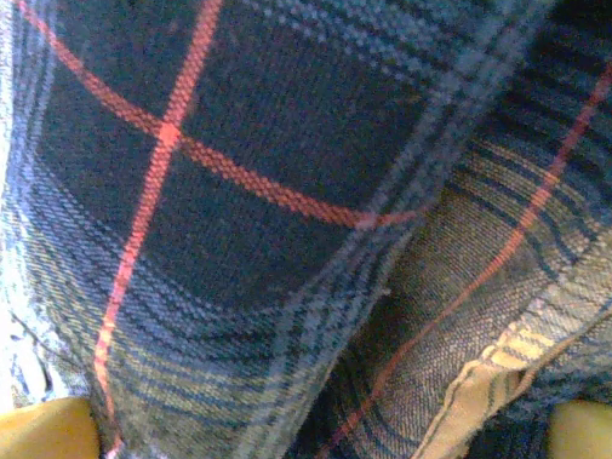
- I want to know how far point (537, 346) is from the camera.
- 2.8 inches.
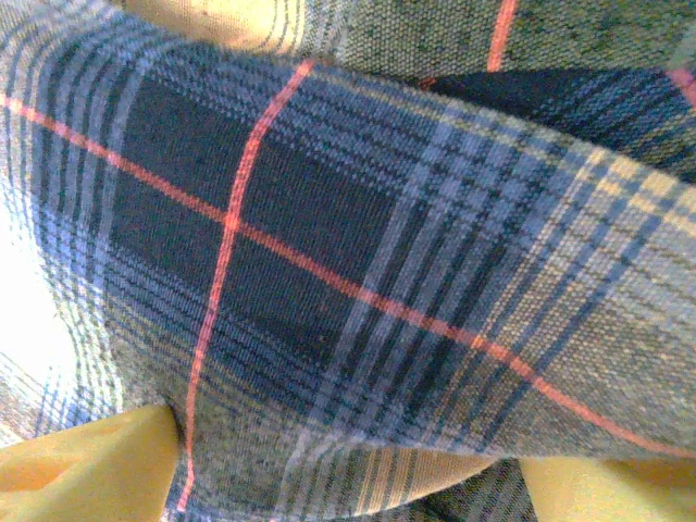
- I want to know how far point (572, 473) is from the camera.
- 3.0 inches.
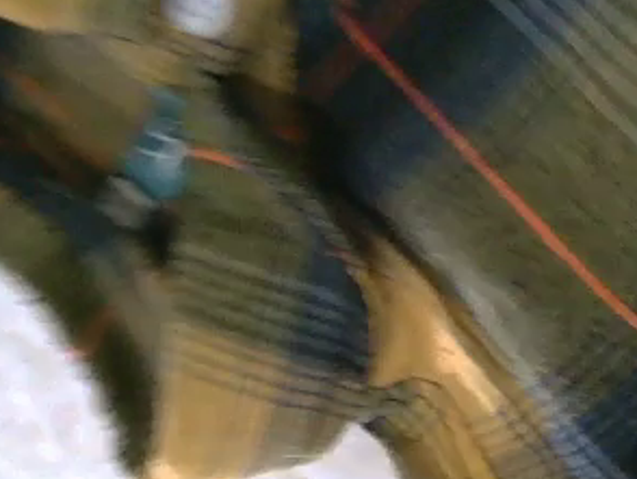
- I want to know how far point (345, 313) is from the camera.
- 7.0 inches.
